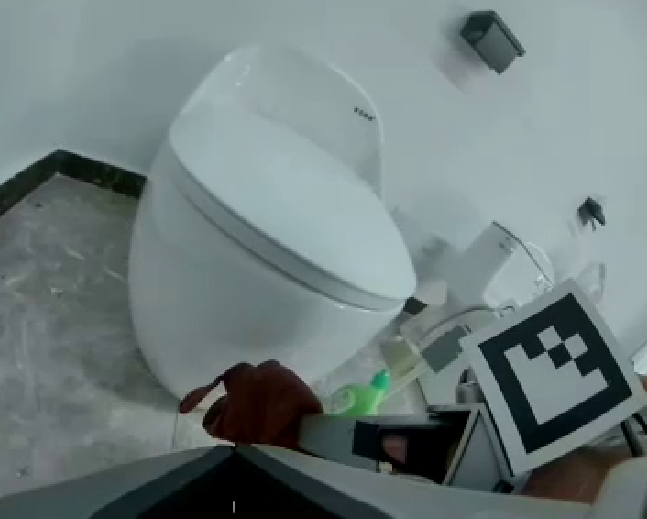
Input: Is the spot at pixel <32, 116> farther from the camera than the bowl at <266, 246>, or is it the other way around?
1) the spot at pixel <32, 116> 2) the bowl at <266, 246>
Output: 1
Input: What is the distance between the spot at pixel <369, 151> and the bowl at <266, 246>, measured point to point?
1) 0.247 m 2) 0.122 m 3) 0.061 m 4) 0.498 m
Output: 4
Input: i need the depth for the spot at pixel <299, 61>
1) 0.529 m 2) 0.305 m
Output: 1
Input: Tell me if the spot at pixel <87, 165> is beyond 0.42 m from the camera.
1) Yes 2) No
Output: 1
